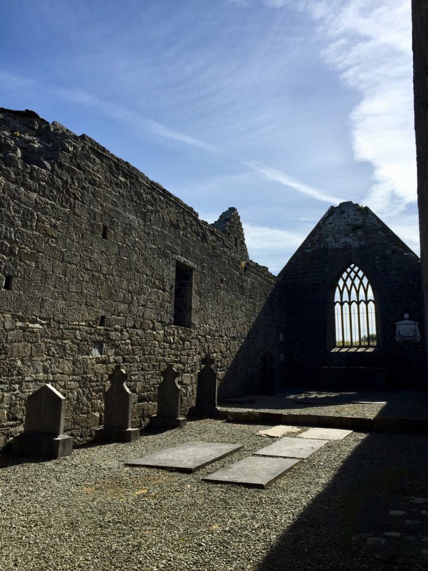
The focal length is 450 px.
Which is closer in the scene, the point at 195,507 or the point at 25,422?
the point at 195,507

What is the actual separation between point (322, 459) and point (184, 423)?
10.2 feet

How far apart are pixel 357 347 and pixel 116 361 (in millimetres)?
10553

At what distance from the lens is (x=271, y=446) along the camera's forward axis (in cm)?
577

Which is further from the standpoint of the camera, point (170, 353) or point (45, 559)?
point (170, 353)

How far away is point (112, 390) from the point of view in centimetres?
643

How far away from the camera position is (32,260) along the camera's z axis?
5.71 meters

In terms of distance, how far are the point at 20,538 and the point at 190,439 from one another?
3.75m

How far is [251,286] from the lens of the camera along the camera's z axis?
43.4 ft

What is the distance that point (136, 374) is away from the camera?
7520mm

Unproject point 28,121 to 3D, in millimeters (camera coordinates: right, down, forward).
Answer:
(-2600, -2288, 6293)

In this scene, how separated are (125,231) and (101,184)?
35.2 inches

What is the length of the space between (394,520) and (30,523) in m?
2.52

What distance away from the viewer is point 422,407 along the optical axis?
9.09 meters

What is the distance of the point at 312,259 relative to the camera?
54.1ft

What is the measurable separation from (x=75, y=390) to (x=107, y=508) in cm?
301

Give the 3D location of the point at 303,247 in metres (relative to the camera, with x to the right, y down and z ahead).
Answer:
(3.35, -1.41, 16.84)

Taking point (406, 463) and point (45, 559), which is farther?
point (406, 463)

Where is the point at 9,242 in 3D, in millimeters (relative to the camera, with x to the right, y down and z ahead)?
(-2465, -514, 5430)

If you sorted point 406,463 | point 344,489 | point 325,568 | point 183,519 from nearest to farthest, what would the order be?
point 325,568
point 183,519
point 344,489
point 406,463

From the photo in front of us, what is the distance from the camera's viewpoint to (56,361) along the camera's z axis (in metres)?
5.91

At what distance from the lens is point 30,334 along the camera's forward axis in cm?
559

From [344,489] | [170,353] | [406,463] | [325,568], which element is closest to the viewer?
[325,568]
